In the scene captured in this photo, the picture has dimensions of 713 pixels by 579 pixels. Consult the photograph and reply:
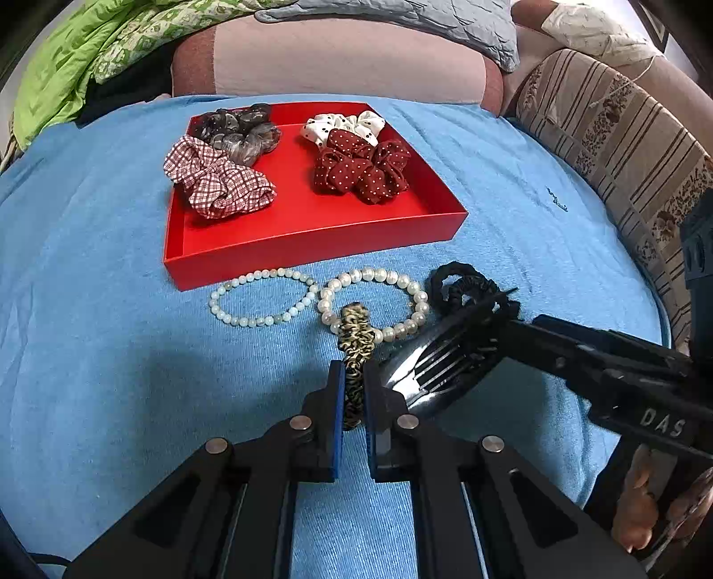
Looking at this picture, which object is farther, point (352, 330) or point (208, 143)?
point (208, 143)

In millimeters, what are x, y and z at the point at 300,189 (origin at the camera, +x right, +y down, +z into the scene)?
(-51, -101, 237)

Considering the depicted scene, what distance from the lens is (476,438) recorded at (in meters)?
0.147

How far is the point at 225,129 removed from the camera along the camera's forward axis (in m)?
0.217

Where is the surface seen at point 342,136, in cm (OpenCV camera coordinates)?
(-1.2, -15.8, 23.4)

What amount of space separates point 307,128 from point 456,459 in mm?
312

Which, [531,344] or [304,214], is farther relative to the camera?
[304,214]

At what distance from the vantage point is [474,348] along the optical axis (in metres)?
0.133

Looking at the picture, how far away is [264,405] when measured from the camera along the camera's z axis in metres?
0.139

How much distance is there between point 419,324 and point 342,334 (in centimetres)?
7.3

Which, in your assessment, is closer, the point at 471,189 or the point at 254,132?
the point at 254,132

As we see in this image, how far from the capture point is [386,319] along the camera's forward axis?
183mm

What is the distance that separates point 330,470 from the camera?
6.4cm

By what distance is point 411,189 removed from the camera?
0.268 metres

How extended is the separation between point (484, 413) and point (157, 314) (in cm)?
23.0

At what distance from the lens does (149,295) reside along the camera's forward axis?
0.513 ft

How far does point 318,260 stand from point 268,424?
0.386 ft
